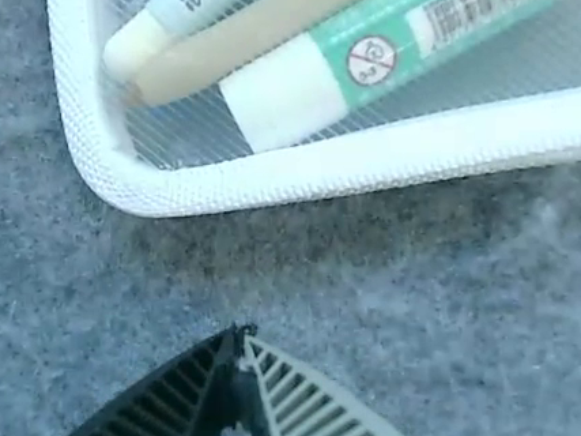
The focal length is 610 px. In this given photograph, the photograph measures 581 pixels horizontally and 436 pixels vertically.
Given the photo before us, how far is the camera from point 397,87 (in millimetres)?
129

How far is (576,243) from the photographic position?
13.2 centimetres

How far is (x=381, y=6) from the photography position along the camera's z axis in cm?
12.4

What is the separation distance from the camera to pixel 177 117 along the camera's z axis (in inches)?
5.91

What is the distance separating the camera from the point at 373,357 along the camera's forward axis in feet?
0.441

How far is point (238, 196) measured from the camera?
0.381 ft

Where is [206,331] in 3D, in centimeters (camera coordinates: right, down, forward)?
(-2.0, 2.6, 14.1)

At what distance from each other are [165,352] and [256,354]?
28mm

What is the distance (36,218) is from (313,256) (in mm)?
70

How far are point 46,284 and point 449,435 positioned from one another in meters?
0.100

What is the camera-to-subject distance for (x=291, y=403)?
0.346 feet

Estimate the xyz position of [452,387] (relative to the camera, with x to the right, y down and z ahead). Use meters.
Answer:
(0.034, 0.036, 0.131)

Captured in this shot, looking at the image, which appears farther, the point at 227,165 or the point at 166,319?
the point at 166,319

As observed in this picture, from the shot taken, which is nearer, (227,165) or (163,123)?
(227,165)

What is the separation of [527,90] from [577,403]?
0.218ft

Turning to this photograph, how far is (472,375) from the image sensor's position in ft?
0.430

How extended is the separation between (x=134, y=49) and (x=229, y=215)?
0.042 metres

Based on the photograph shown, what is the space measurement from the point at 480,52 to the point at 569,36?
0.060 ft

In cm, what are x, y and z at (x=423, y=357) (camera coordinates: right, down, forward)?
(2.9, 3.0, 13.3)

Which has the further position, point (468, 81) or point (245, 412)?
point (468, 81)

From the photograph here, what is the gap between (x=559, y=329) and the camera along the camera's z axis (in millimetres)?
130
